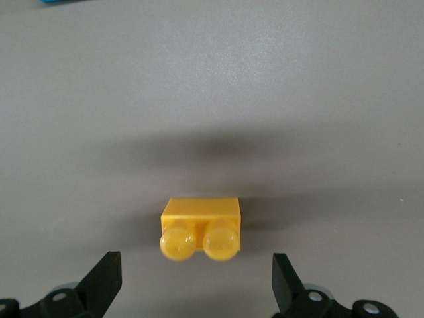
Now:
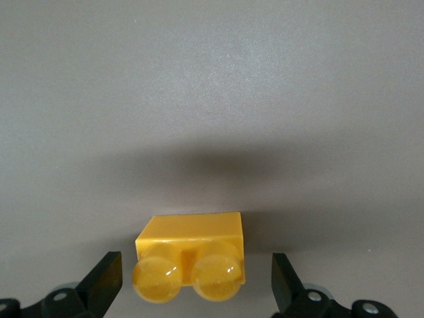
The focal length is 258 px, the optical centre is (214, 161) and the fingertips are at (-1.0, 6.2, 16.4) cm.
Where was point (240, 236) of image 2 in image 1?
[238, 216]
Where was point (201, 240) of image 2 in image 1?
[209, 217]
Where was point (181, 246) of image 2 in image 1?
[194, 220]
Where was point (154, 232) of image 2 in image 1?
[173, 210]
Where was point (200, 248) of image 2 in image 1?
[209, 222]
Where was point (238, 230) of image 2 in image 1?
[237, 211]
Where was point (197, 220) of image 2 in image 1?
[205, 202]
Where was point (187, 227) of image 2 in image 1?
[198, 207]
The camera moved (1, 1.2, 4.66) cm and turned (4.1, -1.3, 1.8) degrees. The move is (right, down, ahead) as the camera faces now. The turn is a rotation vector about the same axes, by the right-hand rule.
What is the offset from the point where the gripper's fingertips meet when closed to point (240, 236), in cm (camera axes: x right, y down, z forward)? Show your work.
Same point in image 1: (238, 216)
Lens distortion: small
With the camera's turn undone = (238, 216) rotated by (-4.1, 1.3, -1.8) degrees = (246, 235)
Parallax in x = 246 − 240 = 6 px, too small to triangulate
Estimated depth ≈ 14.7 cm
Right of the camera = (x − centre x) × depth ÷ focal length = (240 − 214) × 14.7 ÷ 258 = 1.5 cm
Down from the camera = (y − centre y) × depth ÷ focal length = (236 − 161) × 14.7 ÷ 258 = 4.3 cm
From the fingertips = (right, down, depth) − fingertips = (1.5, 4.3, 14.7) − (-1.0, 6.2, 16.4) = (2.5, -1.9, -1.7) cm
Between the fingers? no
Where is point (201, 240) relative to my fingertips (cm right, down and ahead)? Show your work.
Same point in image 1: (209, 217)
Lens distortion: small
With the camera's turn undone = (209, 217) rotated by (-4.1, 1.3, -1.8) degrees = (217, 237)
Parallax in x = 217 − 201 = 16 px
Pixels from centre = 217 − 214 = 3 px
Depth = (focal length × move right − pixels from centre × move ahead) ÷ parallax = (258 × 1 − 3 × 4.66) ÷ 16 = (258 − 13.98) ÷ 16 = 244.02 ÷ 16 = 15.3 cm
Right of the camera = (x − centre x) × depth ÷ focal length = (201 − 214) × 15.3 ÷ 258 = -0.8 cm
Down from the camera = (y − centre y) × depth ÷ focal length = (240 − 161) × 15.3 ÷ 258 = 4.7 cm
From the fingertips = (right, down, depth) − fingertips = (-0.8, 4.7, 15.3) − (-1.0, 6.2, 16.4) = (0.2, -1.5, -1.1) cm
Between the fingers? maybe
